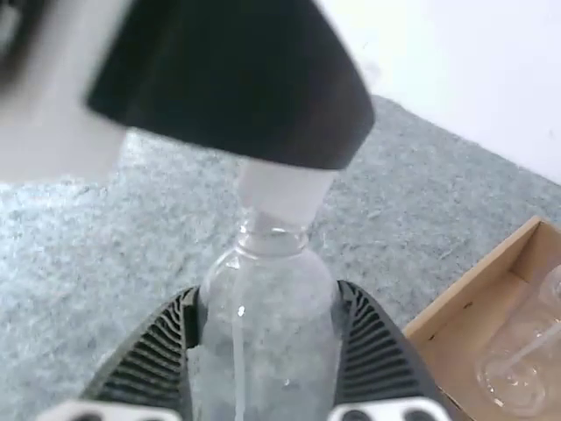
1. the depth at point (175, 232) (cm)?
Roughly 29.3 cm from the viewpoint.
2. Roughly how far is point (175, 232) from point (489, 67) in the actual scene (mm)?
327 mm or so.
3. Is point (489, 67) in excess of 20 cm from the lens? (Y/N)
Y
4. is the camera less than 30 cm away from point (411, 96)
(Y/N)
N
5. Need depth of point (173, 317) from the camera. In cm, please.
Maybe 11.0 cm.
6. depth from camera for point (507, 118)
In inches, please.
The camera is 15.2 in from point (507, 118).
